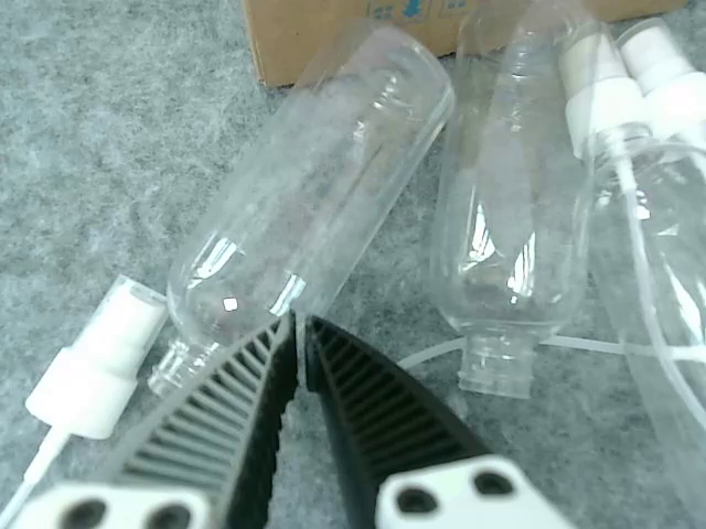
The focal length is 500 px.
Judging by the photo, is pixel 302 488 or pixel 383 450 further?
pixel 302 488

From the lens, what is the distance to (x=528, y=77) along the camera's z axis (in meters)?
0.156

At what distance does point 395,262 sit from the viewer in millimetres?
169

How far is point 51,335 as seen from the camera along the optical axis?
16.1 cm

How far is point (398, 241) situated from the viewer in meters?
0.171

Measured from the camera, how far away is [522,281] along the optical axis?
142 mm

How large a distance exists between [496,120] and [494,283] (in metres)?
0.053

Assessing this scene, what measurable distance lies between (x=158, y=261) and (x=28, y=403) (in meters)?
0.058

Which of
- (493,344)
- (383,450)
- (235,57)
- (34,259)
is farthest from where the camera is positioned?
(235,57)

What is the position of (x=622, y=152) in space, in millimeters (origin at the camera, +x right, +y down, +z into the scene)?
(90, -38, 167)

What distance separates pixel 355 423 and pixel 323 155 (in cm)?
9.9

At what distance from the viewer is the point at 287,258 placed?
0.159m

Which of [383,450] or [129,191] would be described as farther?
[129,191]

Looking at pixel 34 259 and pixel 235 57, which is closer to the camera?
pixel 34 259

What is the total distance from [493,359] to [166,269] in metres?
0.109

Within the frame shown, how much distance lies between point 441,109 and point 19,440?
16.9 cm

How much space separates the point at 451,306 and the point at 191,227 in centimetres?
9.2

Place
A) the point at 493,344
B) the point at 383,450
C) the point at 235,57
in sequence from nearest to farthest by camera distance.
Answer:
the point at 383,450, the point at 493,344, the point at 235,57

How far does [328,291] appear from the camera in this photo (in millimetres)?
164

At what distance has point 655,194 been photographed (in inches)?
6.77

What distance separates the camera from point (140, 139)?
182 millimetres

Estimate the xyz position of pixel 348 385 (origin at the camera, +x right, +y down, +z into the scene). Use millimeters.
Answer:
(-1, 25, 105)

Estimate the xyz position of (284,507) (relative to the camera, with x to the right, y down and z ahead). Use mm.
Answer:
(-20, 72, 149)
